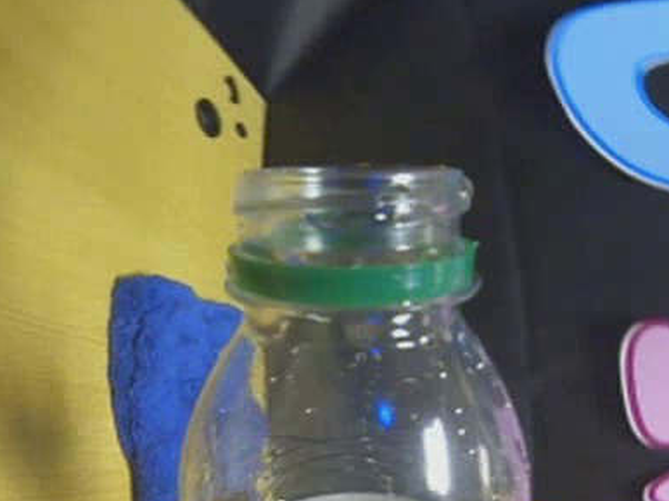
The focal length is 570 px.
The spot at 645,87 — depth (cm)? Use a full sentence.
The picture puts the spot at 645,87 at a depth of 52.1 cm.
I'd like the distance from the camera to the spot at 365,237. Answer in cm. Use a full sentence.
The distance from the camera to the spot at 365,237 is 7.8 cm.
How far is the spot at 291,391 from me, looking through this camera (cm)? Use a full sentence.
In camera coordinates, the spot at 291,391 has a depth of 8.3 cm.
